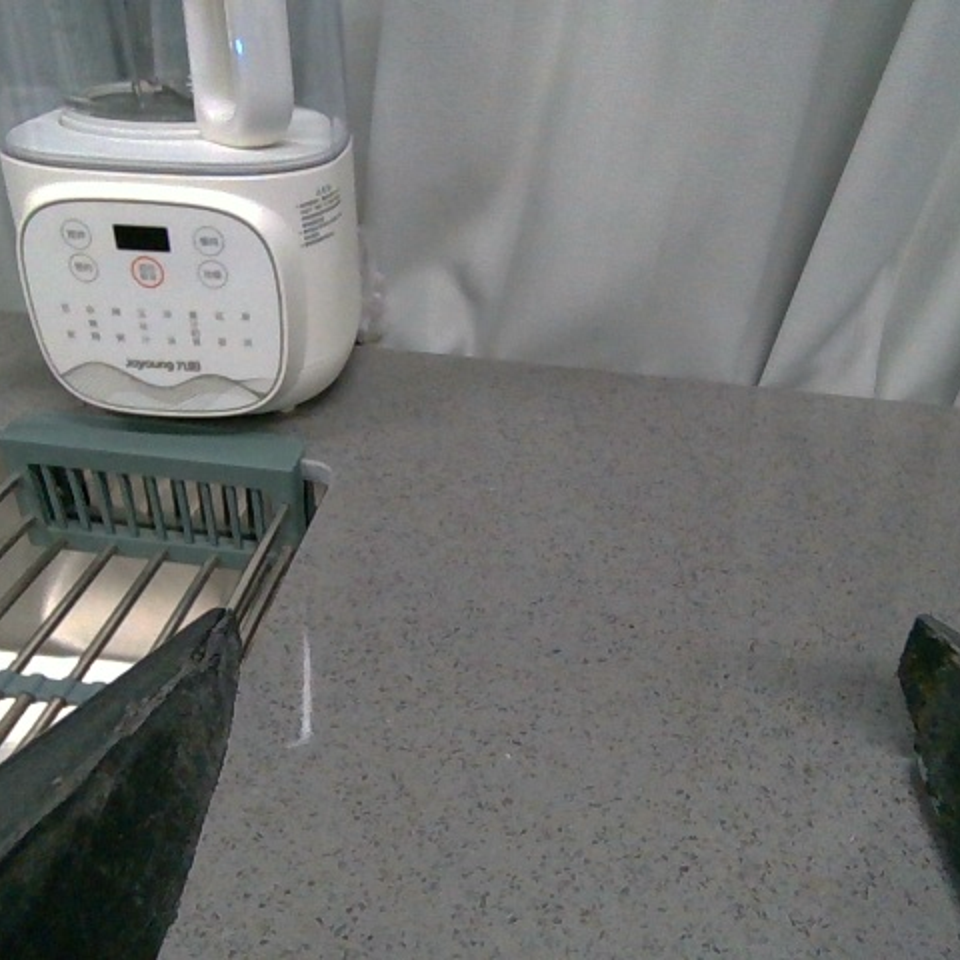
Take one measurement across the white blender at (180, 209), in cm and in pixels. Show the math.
True span ≈ 19.9 cm
Endpoints: (13, 209), (355, 209)
Span in the image = 355 − 13 = 342 px
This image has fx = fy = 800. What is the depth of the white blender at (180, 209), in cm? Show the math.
Distance from the camera = focal length × true span / span in the image = 800 × 19.9 / 342 = 46.5 cm
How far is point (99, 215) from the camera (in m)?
0.441
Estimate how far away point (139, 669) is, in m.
0.083
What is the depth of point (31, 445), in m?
0.516
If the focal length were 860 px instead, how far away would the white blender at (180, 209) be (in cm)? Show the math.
Distance from the camera = focal length × true span / span in the image = 860 × 19.9 / 342 = 50.0 cm
